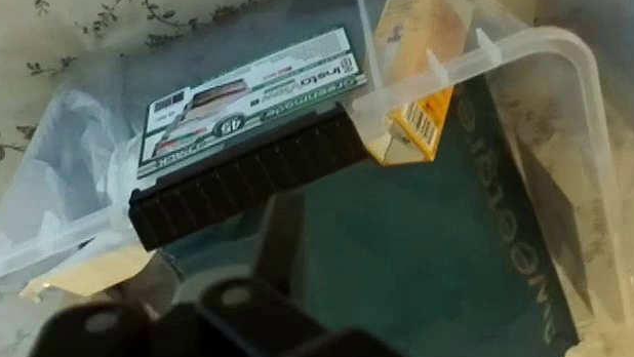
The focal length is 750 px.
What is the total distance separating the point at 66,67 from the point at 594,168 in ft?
1.338

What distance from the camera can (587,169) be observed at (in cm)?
49.0

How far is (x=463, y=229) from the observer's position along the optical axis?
0.553 meters

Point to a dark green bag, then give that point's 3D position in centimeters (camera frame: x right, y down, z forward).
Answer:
[420,262], at (7.2, 5.8, 52.6)

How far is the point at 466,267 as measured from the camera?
0.553 metres

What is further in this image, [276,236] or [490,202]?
[490,202]

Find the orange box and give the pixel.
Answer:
(420, 47)

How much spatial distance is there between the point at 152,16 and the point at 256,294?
51.1 cm

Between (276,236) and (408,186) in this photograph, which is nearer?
(276,236)

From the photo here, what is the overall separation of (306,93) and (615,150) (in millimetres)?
207

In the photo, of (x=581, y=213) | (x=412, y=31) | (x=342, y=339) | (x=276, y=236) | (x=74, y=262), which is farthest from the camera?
(x=581, y=213)

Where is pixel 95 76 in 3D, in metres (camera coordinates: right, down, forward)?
(-0.171, -0.080, 0.595)

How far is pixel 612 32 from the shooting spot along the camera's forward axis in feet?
1.502

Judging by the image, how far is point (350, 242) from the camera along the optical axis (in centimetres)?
50.6

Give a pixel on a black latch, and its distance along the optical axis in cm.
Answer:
[245,174], 39.1 cm

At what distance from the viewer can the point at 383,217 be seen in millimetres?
502

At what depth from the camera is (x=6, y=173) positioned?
0.658 metres

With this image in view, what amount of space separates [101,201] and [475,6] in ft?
0.881

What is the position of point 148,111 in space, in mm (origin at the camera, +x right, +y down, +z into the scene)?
(-120, -49, 547)

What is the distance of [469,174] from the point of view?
56.9cm
